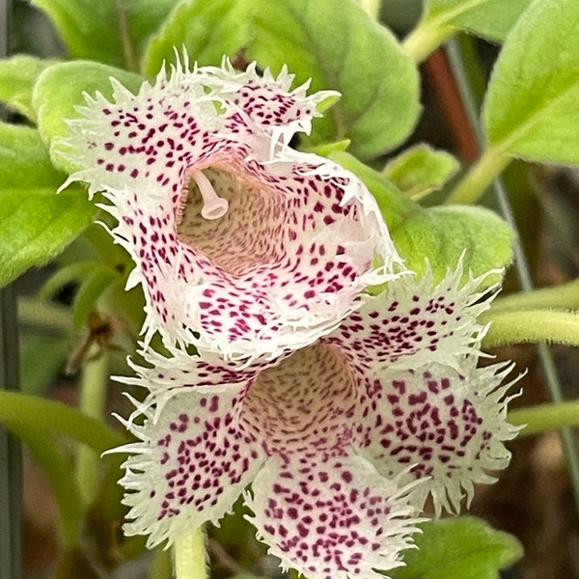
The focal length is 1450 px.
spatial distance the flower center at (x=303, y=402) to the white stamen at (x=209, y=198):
0.018 m
